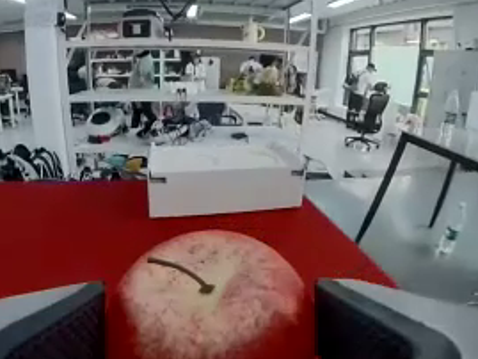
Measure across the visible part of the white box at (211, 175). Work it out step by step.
Real span ≈ 23.9 cm
Opposite edges: (148, 180), (302, 170)
Apparent span = √((302 − 148)² + (180 − 170)²) = 154 px
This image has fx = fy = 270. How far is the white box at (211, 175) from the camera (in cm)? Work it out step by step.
Depth = focal length × real span ÷ apparent span = 270 × 23.9 ÷ 154 = 41.9 cm
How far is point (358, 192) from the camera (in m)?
2.19
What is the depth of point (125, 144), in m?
2.11
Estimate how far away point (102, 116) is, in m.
2.33
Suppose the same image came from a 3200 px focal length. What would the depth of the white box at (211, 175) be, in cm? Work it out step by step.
Depth = focal length × real span ÷ apparent span = 3200 × 23.9 ÷ 154 = 496.6 cm
